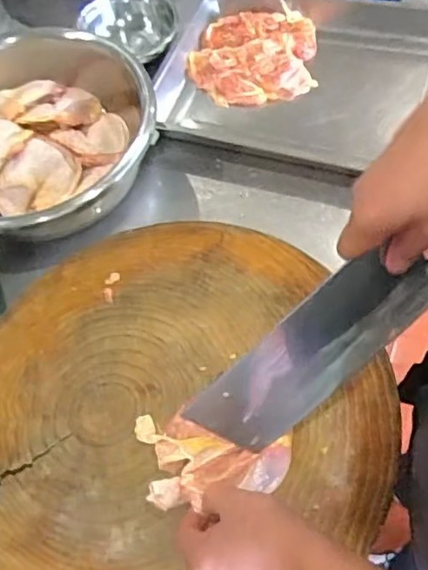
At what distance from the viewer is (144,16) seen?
100.8 cm

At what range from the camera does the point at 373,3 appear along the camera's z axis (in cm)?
89.6

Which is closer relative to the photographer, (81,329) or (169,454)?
(169,454)

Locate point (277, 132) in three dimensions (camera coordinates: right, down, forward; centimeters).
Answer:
(10.3, -24.4, 88.0)

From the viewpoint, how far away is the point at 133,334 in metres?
0.62

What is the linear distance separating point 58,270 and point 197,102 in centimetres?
41.8

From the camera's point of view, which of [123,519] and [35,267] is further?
[35,267]

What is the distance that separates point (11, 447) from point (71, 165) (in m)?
0.42

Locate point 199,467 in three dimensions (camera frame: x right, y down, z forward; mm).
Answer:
(-13, 170, 508)

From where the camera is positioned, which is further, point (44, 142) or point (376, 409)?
point (44, 142)

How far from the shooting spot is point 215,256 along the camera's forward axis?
65.6 cm

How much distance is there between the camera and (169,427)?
21.45 inches

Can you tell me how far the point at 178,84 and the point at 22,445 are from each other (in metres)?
0.64

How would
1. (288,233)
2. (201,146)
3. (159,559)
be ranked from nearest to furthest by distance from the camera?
(159,559) → (288,233) → (201,146)

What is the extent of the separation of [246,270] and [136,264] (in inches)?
5.32

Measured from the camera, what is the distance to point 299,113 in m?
0.89

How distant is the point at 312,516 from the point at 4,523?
0.30 m

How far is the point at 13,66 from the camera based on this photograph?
2.894 ft

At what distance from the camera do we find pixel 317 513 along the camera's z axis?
0.51m

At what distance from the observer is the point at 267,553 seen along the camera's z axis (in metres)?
0.41

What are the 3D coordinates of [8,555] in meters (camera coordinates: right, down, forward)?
(-0.193, 0.255, 0.519)

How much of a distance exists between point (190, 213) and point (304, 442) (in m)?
0.43

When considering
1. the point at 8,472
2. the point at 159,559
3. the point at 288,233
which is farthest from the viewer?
the point at 288,233
